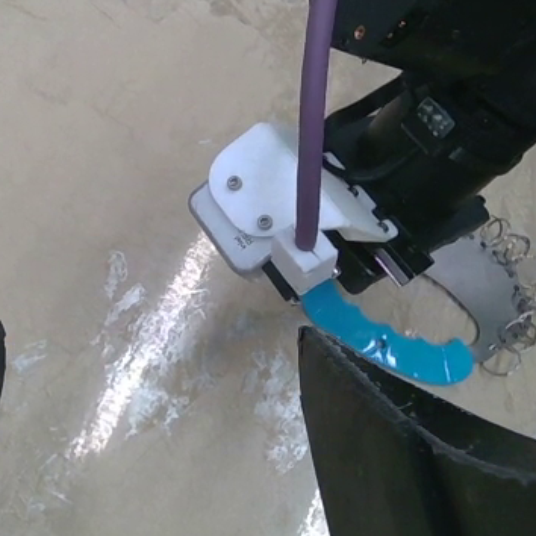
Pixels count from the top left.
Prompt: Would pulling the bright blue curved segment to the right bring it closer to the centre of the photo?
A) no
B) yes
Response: A

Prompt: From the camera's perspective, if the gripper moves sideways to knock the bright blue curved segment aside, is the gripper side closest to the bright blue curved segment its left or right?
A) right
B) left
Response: A

